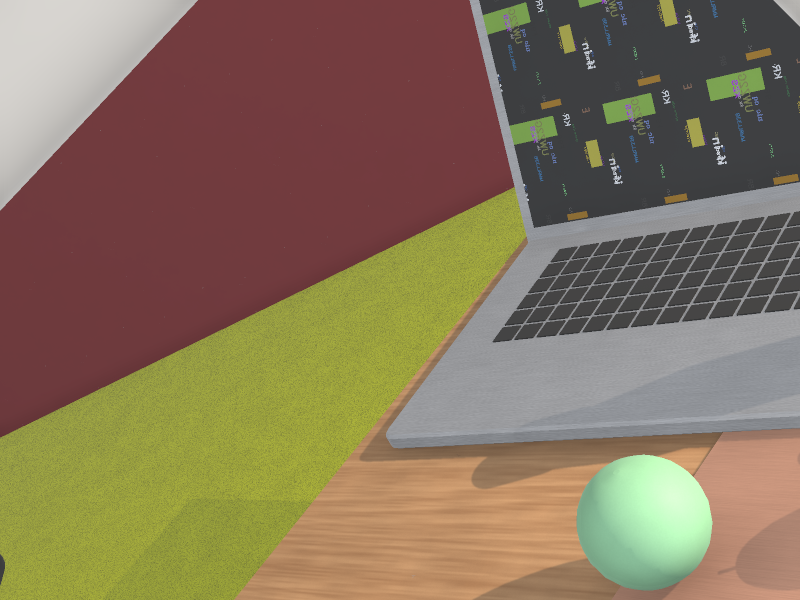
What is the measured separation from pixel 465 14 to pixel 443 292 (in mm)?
649

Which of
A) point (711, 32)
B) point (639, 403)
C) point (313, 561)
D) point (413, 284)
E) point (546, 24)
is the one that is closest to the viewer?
point (639, 403)

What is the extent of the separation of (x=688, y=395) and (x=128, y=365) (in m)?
3.023

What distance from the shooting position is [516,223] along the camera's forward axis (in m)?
3.352

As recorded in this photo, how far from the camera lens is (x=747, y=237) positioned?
964 mm

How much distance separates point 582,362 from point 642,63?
23.1 cm

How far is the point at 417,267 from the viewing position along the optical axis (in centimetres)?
342.0

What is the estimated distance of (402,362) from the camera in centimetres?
304.6

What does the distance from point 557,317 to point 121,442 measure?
100.43 inches

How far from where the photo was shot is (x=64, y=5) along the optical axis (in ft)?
1.547

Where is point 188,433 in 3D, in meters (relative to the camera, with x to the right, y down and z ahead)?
(-0.472, 0.298, 3.274)

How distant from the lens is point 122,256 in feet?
11.838

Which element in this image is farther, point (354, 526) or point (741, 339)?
point (354, 526)

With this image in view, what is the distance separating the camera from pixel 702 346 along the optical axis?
0.882 metres

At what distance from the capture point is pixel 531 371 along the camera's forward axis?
0.958 metres

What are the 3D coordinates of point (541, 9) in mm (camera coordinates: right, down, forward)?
(103, -212, 1069)

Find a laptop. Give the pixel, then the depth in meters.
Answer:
[634,228], 1.058 meters

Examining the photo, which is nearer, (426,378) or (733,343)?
(733,343)
